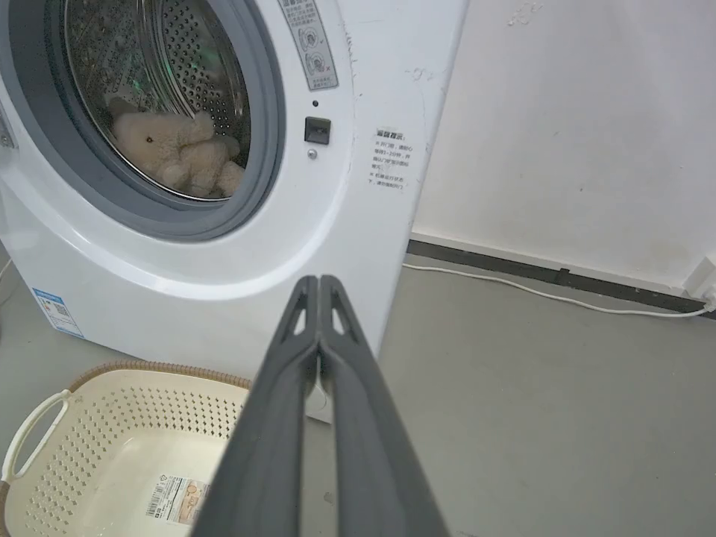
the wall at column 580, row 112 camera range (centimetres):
72.9
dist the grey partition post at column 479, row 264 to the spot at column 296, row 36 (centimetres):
Grey partition post not found
